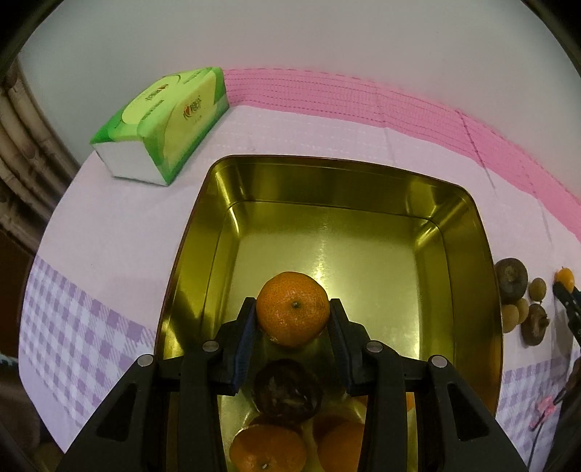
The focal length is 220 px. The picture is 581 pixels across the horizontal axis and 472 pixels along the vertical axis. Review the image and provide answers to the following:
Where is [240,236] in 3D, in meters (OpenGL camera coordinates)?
(-0.036, 0.007, -0.159)

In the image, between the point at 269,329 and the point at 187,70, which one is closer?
the point at 269,329

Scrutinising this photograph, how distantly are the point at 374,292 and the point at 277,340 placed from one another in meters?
0.07

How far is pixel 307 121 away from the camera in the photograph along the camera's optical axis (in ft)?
0.73

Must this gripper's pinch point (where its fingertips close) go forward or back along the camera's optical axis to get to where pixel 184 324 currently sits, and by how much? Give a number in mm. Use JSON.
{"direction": "back", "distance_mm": 25}

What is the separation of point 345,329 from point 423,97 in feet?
1.29

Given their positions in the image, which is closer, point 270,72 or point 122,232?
point 122,232

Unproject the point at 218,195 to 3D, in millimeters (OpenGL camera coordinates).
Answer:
(-47, 33, -139)

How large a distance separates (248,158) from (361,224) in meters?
0.09

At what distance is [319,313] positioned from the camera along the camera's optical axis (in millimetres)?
105

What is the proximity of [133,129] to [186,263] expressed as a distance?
0.443 ft

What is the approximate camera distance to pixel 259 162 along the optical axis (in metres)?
0.13

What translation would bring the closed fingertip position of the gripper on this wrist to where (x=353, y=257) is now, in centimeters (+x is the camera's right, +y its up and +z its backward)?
(4.4, 2.7, -2.2)

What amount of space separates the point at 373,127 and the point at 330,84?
0.12m

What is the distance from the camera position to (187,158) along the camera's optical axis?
0.20 m

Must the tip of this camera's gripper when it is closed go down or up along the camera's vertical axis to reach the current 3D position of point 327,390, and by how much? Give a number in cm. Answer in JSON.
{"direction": "down", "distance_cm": 5.4}

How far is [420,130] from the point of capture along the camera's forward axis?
0.23 meters

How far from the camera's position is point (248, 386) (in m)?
0.12

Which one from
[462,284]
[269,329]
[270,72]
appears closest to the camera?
[269,329]

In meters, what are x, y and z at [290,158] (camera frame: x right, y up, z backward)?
(0.000, 0.053, -0.128)

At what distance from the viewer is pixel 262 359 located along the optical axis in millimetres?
124

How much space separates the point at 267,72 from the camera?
0.29m

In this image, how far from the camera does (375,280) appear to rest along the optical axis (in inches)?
5.73

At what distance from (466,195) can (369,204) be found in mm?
76

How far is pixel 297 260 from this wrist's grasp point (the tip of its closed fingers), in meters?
0.03

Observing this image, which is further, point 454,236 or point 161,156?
point 161,156

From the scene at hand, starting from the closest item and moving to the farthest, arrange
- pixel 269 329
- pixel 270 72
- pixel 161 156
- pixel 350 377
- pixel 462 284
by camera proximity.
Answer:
pixel 350 377 < pixel 269 329 < pixel 462 284 < pixel 161 156 < pixel 270 72
